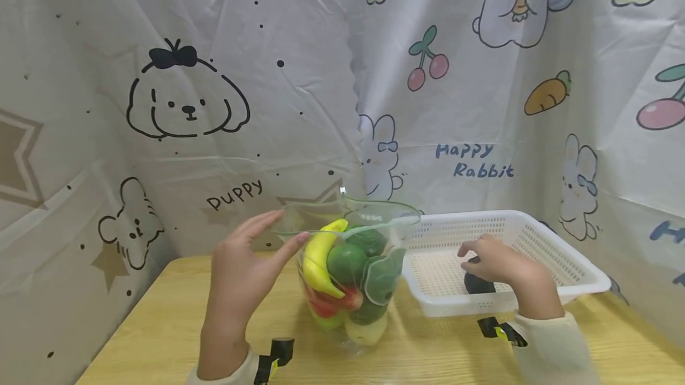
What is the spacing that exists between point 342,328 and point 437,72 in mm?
610

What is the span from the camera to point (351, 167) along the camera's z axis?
622mm

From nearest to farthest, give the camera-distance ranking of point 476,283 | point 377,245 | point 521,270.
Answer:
point 521,270 → point 377,245 → point 476,283

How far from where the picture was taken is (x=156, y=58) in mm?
485

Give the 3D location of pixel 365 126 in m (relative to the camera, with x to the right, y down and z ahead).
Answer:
(0.037, -0.162, 0.585)

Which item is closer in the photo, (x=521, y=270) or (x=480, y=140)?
(x=521, y=270)

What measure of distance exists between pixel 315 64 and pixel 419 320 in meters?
0.590

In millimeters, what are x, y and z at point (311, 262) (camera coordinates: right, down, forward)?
(-53, 112, 385)

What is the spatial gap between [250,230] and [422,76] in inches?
19.65

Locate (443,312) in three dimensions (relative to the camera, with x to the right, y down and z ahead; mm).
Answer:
(178, 249, 499)

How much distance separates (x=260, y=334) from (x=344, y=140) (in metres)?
0.455

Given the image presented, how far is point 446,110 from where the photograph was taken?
24.86 inches

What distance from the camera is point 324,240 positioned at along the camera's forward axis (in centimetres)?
41.7

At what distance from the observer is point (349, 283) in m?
0.371

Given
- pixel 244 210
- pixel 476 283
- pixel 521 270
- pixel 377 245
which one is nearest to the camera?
pixel 521 270

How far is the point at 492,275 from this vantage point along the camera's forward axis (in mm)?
372

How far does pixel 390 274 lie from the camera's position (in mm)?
394

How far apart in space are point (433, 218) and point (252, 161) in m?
0.460

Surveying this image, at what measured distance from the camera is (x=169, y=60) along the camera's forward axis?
48.9 centimetres

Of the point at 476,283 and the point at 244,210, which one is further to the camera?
the point at 244,210

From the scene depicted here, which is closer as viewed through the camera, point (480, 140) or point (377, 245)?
point (377, 245)

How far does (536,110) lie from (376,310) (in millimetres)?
626

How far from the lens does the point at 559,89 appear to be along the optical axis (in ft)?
1.987
